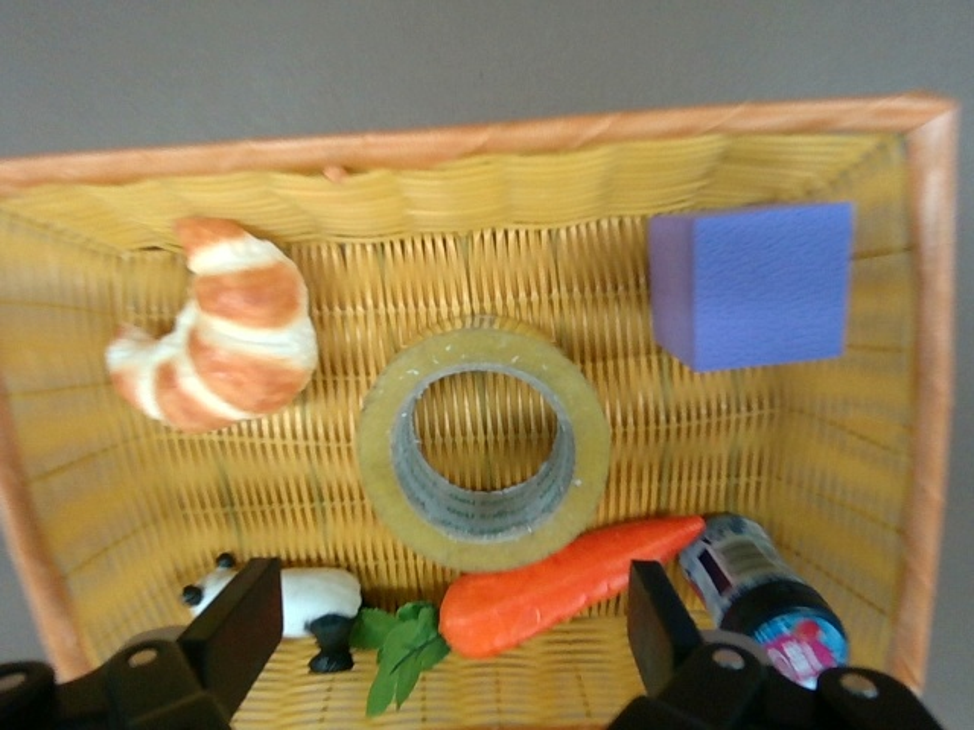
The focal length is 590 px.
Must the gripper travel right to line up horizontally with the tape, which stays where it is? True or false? true
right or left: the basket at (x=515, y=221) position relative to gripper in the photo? right
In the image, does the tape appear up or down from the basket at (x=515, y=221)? down
